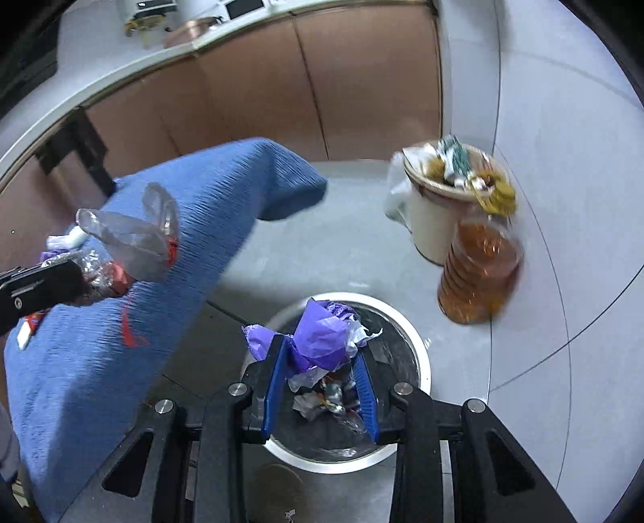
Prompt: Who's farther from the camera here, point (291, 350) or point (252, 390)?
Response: point (291, 350)

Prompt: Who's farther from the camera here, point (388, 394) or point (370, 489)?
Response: point (370, 489)

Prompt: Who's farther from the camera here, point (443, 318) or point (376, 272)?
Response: point (376, 272)

